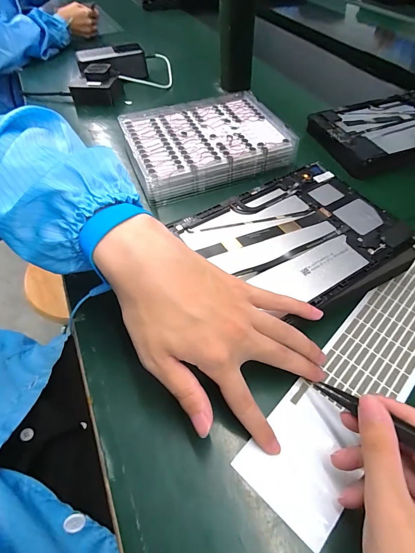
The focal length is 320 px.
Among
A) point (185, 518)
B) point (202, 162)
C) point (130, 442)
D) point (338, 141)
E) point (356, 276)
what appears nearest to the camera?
point (185, 518)

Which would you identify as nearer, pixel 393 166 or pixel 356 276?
pixel 356 276

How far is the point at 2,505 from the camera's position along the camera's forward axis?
26.5cm

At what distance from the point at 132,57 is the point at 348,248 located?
1.992 feet

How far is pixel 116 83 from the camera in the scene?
620 millimetres

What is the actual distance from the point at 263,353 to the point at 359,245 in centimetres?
15.2

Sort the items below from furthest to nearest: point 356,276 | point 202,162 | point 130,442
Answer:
point 202,162
point 356,276
point 130,442

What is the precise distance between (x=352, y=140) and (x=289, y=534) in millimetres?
466

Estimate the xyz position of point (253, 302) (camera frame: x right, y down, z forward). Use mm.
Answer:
(35, 20, 237)

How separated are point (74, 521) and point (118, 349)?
18.4 cm

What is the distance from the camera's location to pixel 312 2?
1.104 meters

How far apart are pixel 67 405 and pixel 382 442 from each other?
1.119 ft

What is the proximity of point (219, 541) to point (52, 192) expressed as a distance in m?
0.254

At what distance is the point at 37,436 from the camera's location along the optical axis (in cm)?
36.1

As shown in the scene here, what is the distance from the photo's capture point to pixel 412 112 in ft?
1.693

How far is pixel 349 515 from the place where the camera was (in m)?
0.203

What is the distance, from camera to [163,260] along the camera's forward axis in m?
0.209

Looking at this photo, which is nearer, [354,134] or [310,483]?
[310,483]

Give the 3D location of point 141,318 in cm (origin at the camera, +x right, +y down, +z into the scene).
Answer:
(-4.2, 2.8, 20.8)

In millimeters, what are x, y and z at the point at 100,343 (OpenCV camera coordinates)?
(-97, 62, 296)

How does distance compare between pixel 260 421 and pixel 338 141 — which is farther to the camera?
pixel 338 141

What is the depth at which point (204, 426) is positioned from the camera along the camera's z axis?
0.207 metres

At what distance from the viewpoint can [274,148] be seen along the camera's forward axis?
0.431 meters
